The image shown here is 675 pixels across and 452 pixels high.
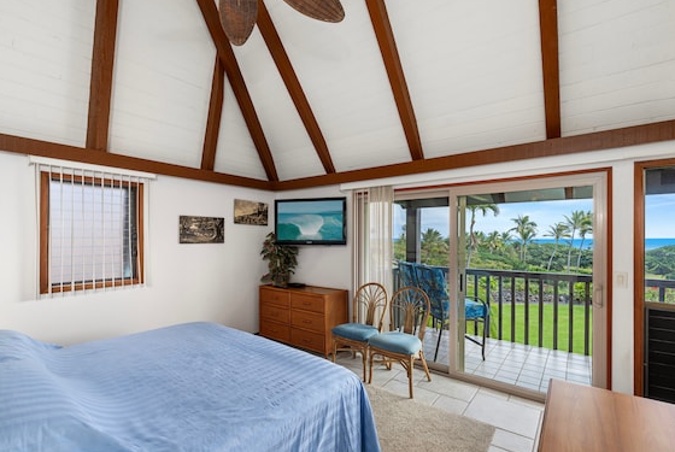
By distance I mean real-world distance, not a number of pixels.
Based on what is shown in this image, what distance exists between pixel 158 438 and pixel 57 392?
413 mm

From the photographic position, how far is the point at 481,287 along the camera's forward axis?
354 cm

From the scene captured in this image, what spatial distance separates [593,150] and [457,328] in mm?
2043

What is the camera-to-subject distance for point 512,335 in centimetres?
369

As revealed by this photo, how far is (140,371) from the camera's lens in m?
1.74

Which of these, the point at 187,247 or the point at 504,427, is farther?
the point at 187,247

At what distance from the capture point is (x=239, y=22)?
1.94 m

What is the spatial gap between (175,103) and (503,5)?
3155 mm

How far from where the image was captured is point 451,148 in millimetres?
3345

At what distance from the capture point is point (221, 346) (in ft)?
7.14

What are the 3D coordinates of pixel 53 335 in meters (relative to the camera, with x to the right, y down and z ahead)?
(-2.57, 0.99, 2.75)

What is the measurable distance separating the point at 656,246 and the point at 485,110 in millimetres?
1697

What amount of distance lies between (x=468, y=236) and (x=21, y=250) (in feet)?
13.7

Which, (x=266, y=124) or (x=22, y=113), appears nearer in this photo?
(x=22, y=113)

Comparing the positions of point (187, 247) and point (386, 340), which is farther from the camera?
point (187, 247)

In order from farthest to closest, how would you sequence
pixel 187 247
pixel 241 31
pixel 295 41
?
pixel 187 247 > pixel 295 41 > pixel 241 31

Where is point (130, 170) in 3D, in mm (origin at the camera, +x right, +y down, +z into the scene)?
(-2173, -581, 3205)

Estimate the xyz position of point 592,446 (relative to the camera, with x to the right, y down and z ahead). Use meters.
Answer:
(0.94, 0.82, 1.24)

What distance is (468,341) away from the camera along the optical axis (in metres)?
3.67

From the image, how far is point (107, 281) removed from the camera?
3.12 meters

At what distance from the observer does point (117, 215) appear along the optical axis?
3.18 m

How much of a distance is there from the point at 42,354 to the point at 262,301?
2.72m

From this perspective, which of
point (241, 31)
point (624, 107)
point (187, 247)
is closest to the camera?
point (241, 31)
